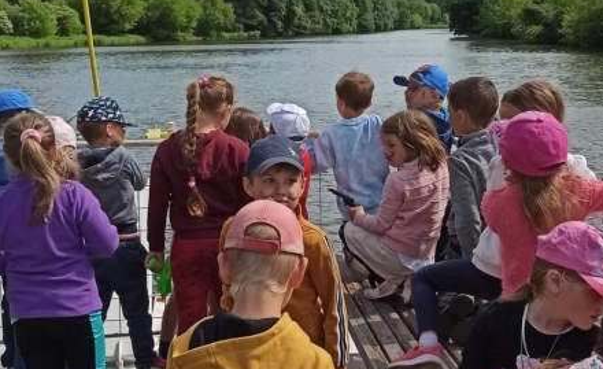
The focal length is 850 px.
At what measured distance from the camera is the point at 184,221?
390 cm

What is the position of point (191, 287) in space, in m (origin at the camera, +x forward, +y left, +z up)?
(3.87, 0.49, -0.46)

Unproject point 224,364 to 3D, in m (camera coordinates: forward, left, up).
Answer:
(2.06, 0.18, -0.43)

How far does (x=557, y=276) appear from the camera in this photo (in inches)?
88.3

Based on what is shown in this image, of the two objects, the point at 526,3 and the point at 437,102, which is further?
the point at 526,3

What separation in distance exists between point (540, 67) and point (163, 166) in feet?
115

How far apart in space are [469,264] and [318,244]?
2.98ft

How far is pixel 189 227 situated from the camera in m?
3.88

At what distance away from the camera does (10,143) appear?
3285mm

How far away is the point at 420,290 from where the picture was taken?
371 cm

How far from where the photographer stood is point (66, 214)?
3.30 m

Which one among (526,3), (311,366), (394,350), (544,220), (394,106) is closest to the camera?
(311,366)

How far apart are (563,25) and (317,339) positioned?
192 feet

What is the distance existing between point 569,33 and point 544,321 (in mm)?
57805

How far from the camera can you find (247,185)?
3.42 meters

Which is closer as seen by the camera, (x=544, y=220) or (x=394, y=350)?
(x=544, y=220)

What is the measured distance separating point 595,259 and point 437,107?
2790mm

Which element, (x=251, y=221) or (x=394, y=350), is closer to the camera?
(x=251, y=221)

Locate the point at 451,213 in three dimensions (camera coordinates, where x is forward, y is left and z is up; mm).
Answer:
(4422, -779, -149)

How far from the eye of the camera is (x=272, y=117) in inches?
192

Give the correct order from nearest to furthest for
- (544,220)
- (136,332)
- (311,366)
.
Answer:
(311,366)
(544,220)
(136,332)

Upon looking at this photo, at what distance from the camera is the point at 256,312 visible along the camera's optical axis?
214cm

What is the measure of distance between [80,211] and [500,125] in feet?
5.76
